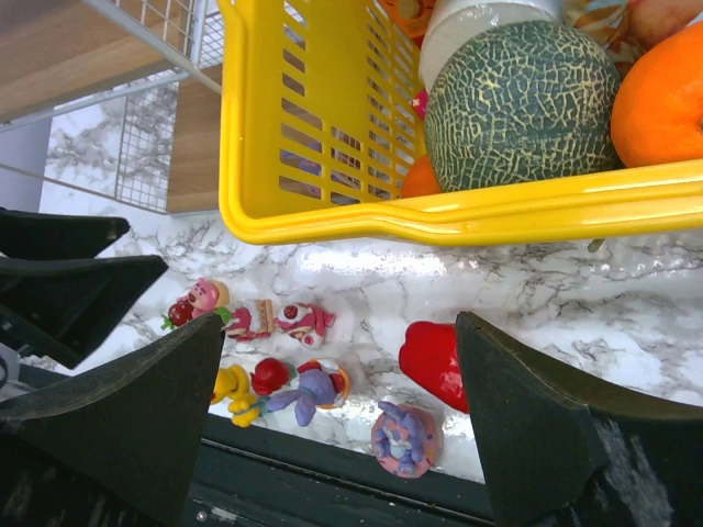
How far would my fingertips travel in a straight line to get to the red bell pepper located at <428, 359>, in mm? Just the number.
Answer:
212
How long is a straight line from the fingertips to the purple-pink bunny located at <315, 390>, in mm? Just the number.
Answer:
235
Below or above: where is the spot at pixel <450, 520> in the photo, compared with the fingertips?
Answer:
below
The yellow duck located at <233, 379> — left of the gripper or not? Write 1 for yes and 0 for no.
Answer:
1
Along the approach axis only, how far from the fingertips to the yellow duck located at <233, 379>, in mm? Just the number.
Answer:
128
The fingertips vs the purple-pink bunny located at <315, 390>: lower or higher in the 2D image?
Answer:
higher
